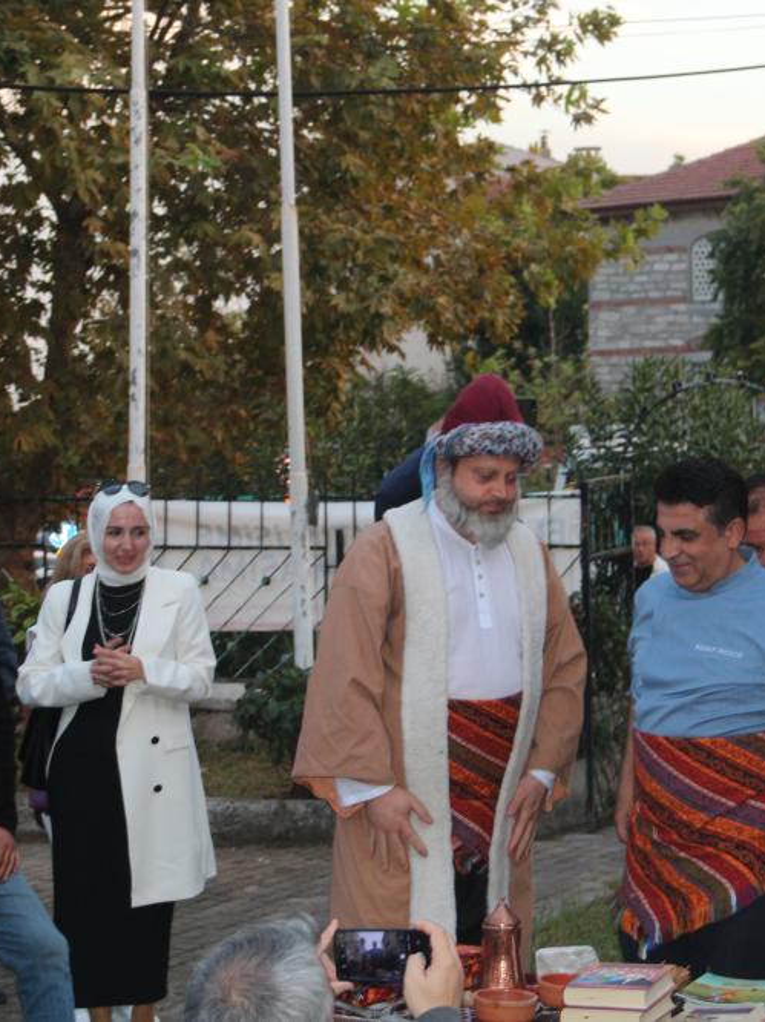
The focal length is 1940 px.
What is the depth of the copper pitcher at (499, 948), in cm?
413.3
